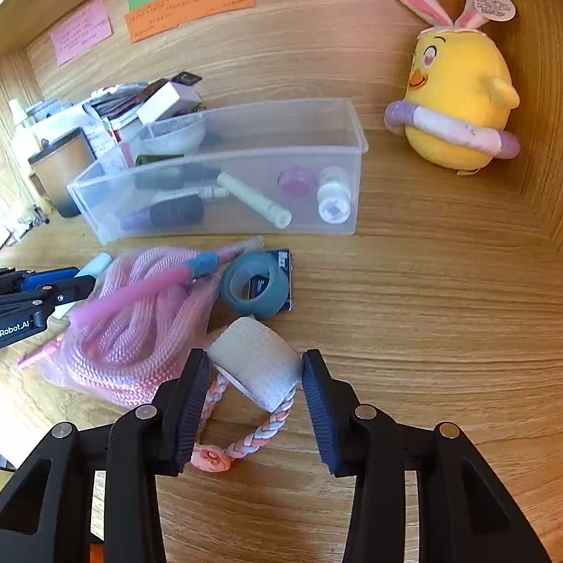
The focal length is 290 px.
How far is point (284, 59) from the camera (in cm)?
30.6
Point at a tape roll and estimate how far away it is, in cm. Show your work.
Location: (249, 265)
Endpoints: (228, 267), (284, 303)
Size in the image = √((284 − 228)² + (303 − 267)²) = 67 px
Physical size ≈ 4.2 cm
Distance = focal length × physical size ÷ size in the image = 290 × 4.2 ÷ 67 = 18.2 cm
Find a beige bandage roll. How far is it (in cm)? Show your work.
Location: (252, 355)
Endpoints: (224, 331), (290, 390)
Size in the image = √((290 − 224)² + (390 − 331)²) = 89 px
Physical size ≈ 3.5 cm
Distance = focal length × physical size ÷ size in the image = 290 × 3.5 ÷ 89 = 11.4 cm
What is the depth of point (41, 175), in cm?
29.1
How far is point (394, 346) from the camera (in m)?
0.143
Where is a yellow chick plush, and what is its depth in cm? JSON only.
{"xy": [461, 87], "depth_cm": 16.1}
